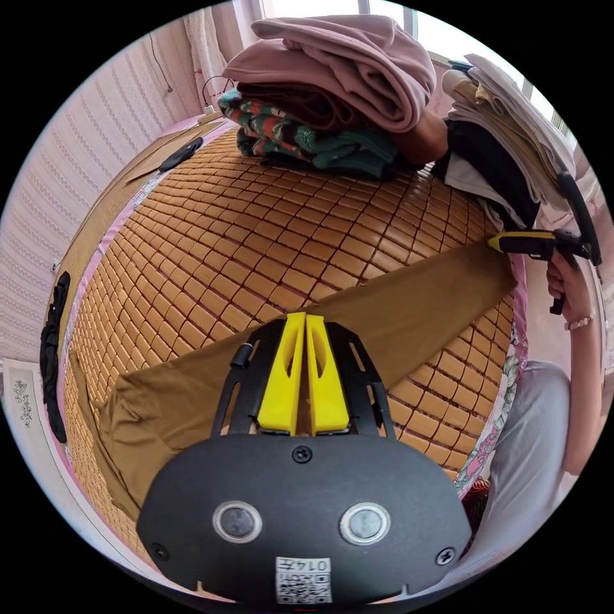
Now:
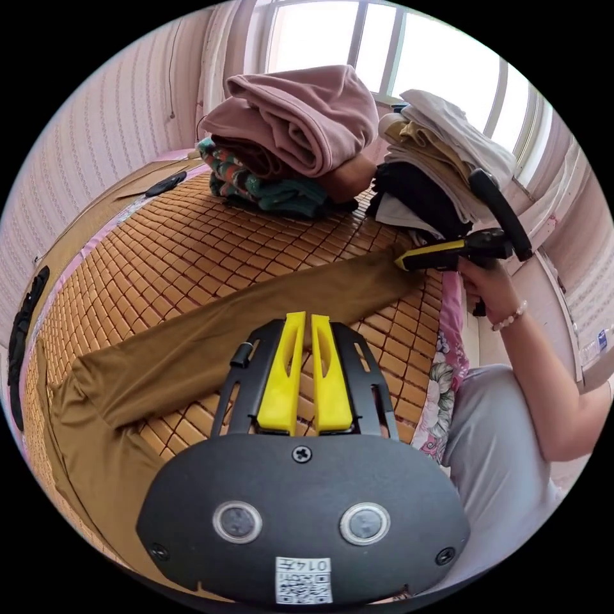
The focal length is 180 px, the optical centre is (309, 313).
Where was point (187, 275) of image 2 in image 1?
[238, 259]
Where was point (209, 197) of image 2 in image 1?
[239, 159]
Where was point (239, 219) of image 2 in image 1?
[287, 180]
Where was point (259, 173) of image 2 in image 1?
[314, 123]
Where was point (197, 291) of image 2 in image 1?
[256, 279]
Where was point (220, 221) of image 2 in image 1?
[263, 186]
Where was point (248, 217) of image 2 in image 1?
[297, 177]
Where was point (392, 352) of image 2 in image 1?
[477, 346]
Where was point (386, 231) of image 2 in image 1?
[458, 197]
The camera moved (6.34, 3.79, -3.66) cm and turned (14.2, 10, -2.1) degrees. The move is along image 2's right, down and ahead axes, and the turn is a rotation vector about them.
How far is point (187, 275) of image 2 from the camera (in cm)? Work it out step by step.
Match in image 1: (238, 259)
Lens distortion: too large to triangulate
Estimated depth ~ 23.3 cm
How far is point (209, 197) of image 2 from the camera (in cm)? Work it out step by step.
Match in image 1: (239, 159)
Lens distortion: too large to triangulate
Estimated depth ~ 35.0 cm
